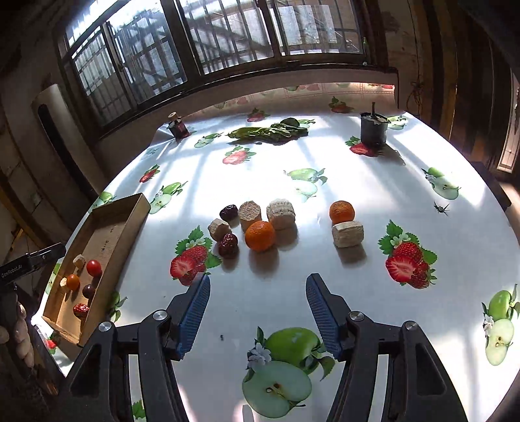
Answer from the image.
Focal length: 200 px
If you stood where the camera is, facing the same way, which way, right or left, would you turn your head to look straight at the cardboard tray located at <105, 238>?
Left.

Does a tool sliding straight from the cherry tomato located at <94, 270> to the orange fruit located at <260, 235> move toward the image's left edge?
No.

Would a small pan to the right move the cherry tomato located at <94, 270> closer to the edge of the picture?
Yes.

